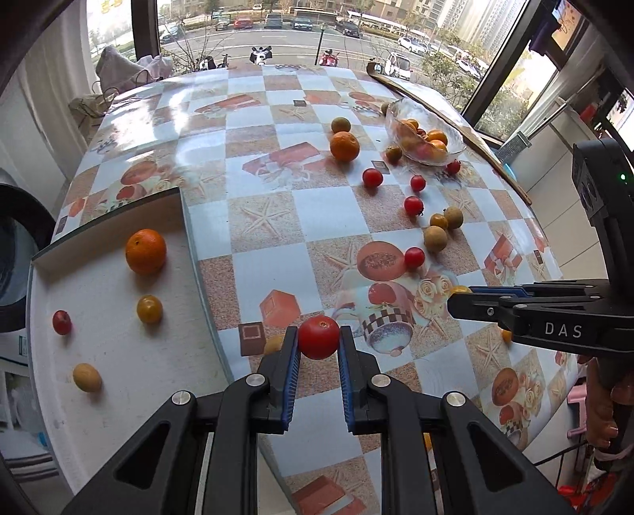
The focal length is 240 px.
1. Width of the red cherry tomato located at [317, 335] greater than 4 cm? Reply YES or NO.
NO.
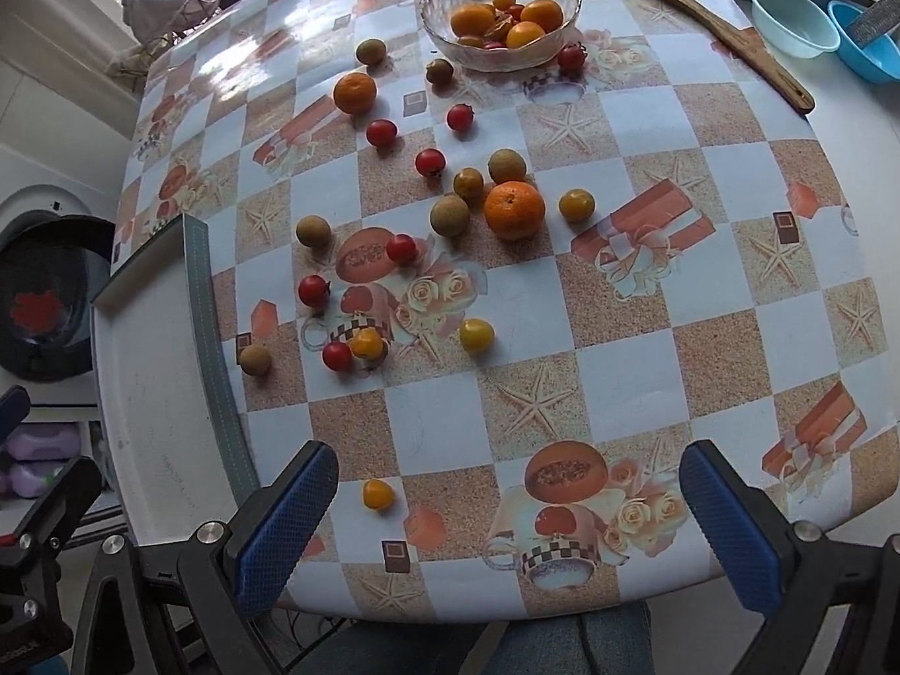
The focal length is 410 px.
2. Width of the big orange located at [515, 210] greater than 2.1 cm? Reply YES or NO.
YES.
